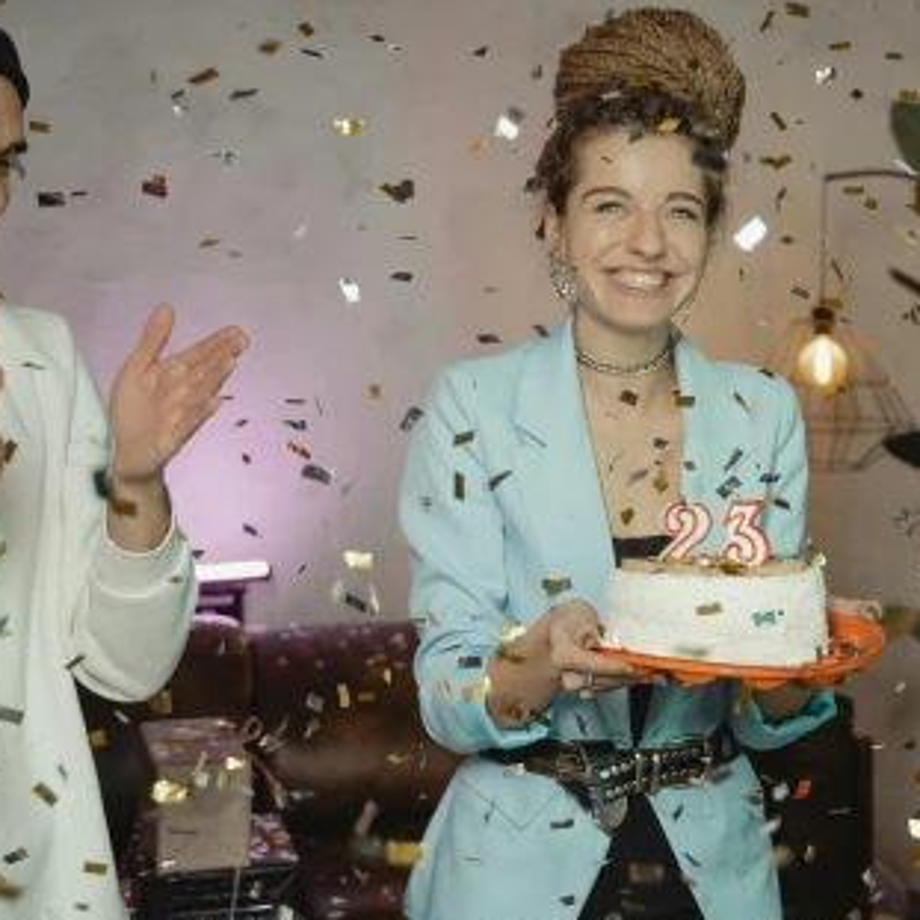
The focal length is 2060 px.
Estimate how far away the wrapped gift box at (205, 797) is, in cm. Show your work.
Edges: (199, 719), (199, 873)
Real span ≈ 27.2 cm
Apparent span = 873 − 719 = 154 px
Depth = focal length × real span / apparent span = 2060 × 27.2 / 154 = 363.8 cm
